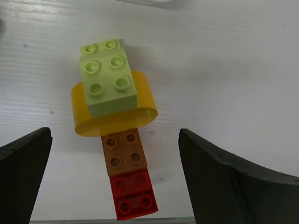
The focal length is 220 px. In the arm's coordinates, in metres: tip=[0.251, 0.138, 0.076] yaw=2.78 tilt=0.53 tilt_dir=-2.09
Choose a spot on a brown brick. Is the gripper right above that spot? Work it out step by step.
Brown brick: at (123, 152)
Going straight down, the gripper lands at: (112, 124)
Error right in the picture ≈ 0.007 m
Error up in the picture ≈ -0.025 m
Picture right, in the arm's axes = (cos(yaw), sin(yaw)) = (cos(2.78), sin(2.78)) = (-0.935, 0.354)
Picture up, in the arm's axes = (-sin(yaw), cos(yaw)) = (-0.354, -0.935)
Move = error right × picture right + error up × picture up = 0.007 × (-0.935, 0.354) + (-0.025) × (-0.354, -0.935) = (0.002, 0.026) m
Target = tip + move = (0.251, 0.138) + (0.002, 0.026) = (0.253, 0.164) m
Distance to move = √(0.002² + 0.026²) = 0.026 m
Lined up (within 0.02 m)? 0.026 ≥ 0.02, so no
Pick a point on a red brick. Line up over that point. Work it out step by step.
Red brick: at (134, 194)
Going straight down, the gripper lands at: (112, 124)
Error right in the picture ≈ 0.015 m
Error up in the picture ≈ -0.053 m
Picture right, in the arm's axes = (cos(yaw), sin(yaw)) = (cos(2.78), sin(2.78)) = (-0.935, 0.354)
Picture up, in the arm's axes = (-sin(yaw), cos(yaw)) = (-0.354, -0.935)
Move = error right × picture right + error up × picture up = 0.015 × (-0.935, 0.354) + (-0.053) × (-0.354, -0.935) = (0.005, 0.055) m
Target = tip + move = (0.251, 0.138) + (0.005, 0.055) = (0.256, 0.193) m
Distance to move = √(0.005² + 0.055²) = 0.055 m
Lined up before the move (within 0.02 m)? 0.055 ≥ 0.02, so no
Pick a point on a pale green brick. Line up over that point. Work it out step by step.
Pale green brick: at (107, 80)
Going straight down, the gripper lands at: (112, 124)
Error right in the picture ≈ -0.004 m
Error up in the picture ≈ 0.036 m
Picture right, in the arm's axes = (cos(yaw), sin(yaw)) = (cos(2.78), sin(2.78)) = (-0.935, 0.354)
Picture up, in the arm's axes = (-sin(yaw), cos(yaw)) = (-0.354, -0.935)
Move = error right × picture right + error up × picture up = -0.004 × (-0.935, 0.354) + 0.036 × (-0.354, -0.935) = (-0.009, -0.035) m
Target = tip + move = (0.251, 0.138) + (-0.009, -0.035) = (0.242, 0.103) m
Distance to move = √((-0.009)² + (-0.035)²) = 0.036 m
Lined up before the move (within 0.02 m)? 0.036 ≥ 0.02, so no
